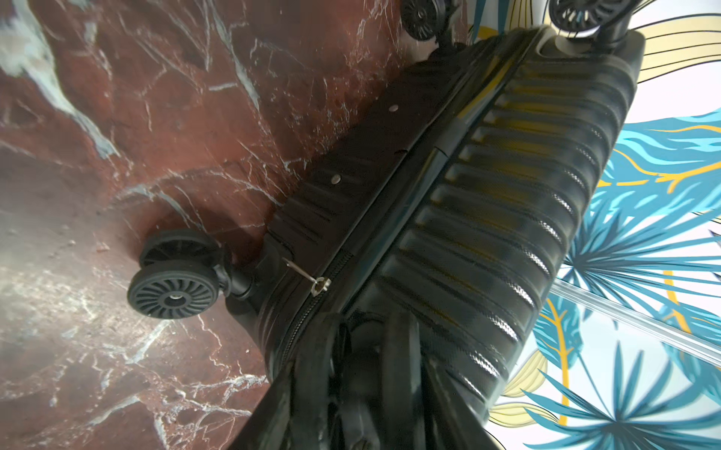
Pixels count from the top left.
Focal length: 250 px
[INFO] the caster wheel near (x=174, y=244) horizontal side vs hand: left
[INFO] the caster wheel near (x=174, y=244) depth: 18.6 centimeters
